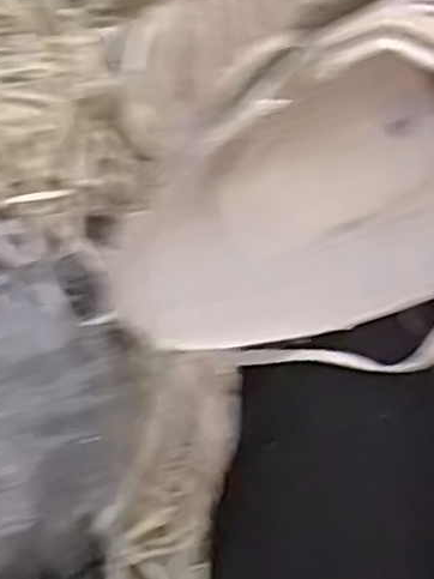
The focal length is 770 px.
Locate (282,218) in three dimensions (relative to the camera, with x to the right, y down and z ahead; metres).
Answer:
(0.035, -0.037, 0.406)

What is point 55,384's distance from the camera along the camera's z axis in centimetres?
68.2

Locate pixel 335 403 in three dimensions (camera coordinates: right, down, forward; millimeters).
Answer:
(67, 64, 436)

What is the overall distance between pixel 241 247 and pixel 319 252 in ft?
0.138

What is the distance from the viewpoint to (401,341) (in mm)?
399

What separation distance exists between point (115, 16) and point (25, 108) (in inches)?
7.56

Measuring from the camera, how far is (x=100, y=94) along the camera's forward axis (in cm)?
77.6

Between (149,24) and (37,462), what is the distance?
436 millimetres

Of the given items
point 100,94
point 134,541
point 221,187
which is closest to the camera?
point 221,187

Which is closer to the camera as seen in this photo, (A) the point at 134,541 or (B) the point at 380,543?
(B) the point at 380,543

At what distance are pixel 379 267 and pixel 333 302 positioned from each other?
0.101 ft

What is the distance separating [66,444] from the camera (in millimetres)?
680

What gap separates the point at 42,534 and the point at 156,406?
0.552ft

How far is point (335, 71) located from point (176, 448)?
1.762 ft

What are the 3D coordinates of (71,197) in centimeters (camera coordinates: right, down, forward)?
(-14.6, -9.3, 78.7)

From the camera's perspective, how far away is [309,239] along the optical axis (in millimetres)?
409

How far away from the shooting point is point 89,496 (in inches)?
27.28

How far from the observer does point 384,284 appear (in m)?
0.411

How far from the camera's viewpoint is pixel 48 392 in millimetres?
677

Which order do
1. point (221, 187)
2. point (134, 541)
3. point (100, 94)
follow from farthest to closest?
point (100, 94) → point (134, 541) → point (221, 187)

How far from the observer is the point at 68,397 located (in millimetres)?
686

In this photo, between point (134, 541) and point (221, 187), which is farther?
point (134, 541)

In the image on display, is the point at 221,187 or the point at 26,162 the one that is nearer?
the point at 221,187
